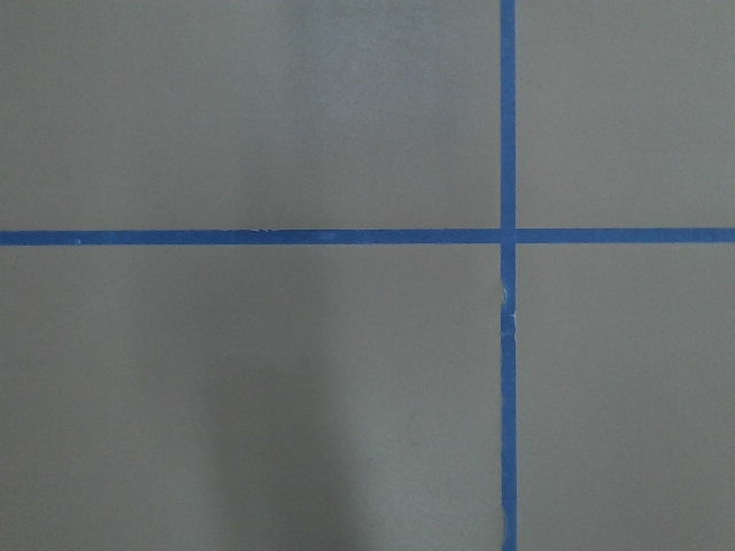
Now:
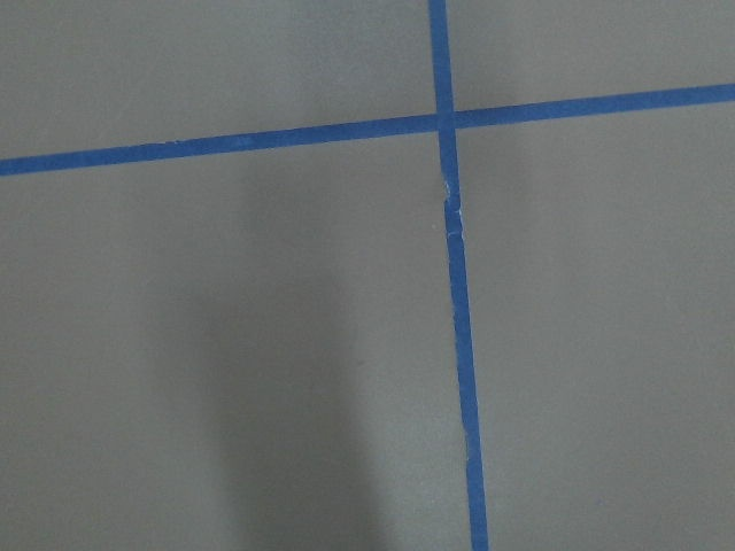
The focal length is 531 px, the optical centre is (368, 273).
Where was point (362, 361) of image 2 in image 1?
[416, 441]
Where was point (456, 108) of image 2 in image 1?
[518, 225]
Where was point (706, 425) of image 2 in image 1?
[717, 523]
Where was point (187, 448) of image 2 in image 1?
[247, 510]
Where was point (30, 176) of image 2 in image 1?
[129, 247]
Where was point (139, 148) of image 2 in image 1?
[233, 233]
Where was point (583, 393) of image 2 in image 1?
[611, 486]
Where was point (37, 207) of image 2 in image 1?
[132, 276]
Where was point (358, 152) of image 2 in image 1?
[429, 255]
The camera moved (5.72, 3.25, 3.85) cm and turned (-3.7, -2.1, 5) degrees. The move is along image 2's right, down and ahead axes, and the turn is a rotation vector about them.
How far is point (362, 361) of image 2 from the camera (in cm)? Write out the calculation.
Match in image 1: (416, 441)
Lens distortion: small
Corrected for the turn = (416, 441) rotated by (3.7, 2.1, -5) degrees = (447, 399)
Parallax in x = 447 − 362 = 85 px
Pixels from centre = 447 − 368 = 79 px
Depth = (focal length × move right − pixels from centre × move ahead) ÷ parallax = (531 × 5.72 − 79 × 3.85) ÷ 85 = (3037.32 − 304.15) ÷ 85 = 2733.17 ÷ 85 = 32.2 cm
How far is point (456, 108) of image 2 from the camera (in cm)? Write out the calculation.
Match in image 1: (518, 225)
Lens distortion: small
Corrected for the turn = (518, 225) rotated by (3.7, 2.1, -5) degrees = (534, 175)
Parallax in x = 534 − 456 = 78 px
Pixels from centre = 534 − 368 = 166 px
Depth = (focal length × move right − pixels from centre × move ahead) ÷ parallax = (531 × 5.72 − 166 × 3.85) ÷ 78 = (3037.32 − 639.1) ÷ 78 = 2398.22 ÷ 78 = 30.7 cm
